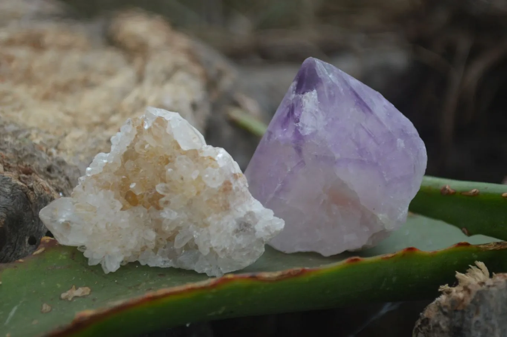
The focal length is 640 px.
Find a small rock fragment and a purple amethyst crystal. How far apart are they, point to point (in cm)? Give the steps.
Small rock fragment: at (163, 203), depth ≈ 18.0 cm
Purple amethyst crystal: at (336, 164), depth ≈ 19.1 cm
Gap across the image ≈ 5.2 cm
Depth gap = 19.1 − 18.0 = 1.1 cm
Total distance = √(gap across the image² + depth gap²) = √(5.2² + 1.1²) = 5.3 cm
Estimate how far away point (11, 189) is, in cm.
18.8
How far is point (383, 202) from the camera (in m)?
0.191
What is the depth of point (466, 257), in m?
0.179
